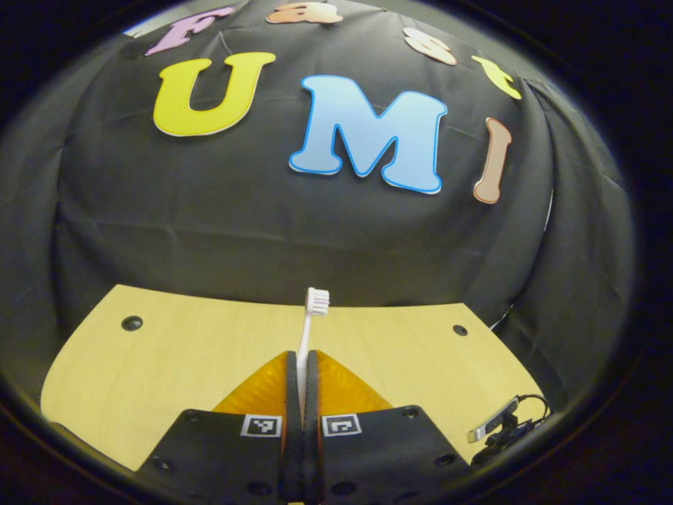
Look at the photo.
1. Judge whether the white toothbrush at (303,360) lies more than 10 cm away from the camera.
yes
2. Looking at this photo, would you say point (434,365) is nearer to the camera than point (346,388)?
no
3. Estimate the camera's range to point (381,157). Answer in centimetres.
50.0 cm
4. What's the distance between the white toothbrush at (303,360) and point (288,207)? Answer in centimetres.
44.9 cm
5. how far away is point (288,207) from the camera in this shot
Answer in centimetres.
51.9 cm
